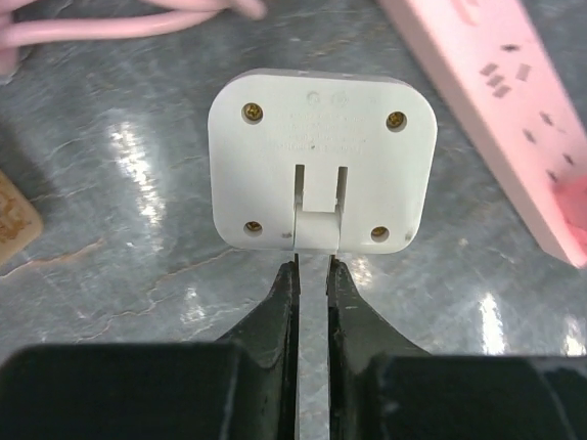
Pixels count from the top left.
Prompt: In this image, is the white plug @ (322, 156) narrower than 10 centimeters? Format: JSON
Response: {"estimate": true}

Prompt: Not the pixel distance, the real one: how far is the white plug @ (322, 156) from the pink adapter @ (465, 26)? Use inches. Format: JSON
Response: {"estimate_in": 4.4}

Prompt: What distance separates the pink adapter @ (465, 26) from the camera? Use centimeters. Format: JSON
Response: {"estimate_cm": 17.5}

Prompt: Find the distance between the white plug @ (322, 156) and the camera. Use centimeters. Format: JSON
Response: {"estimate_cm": 11.3}

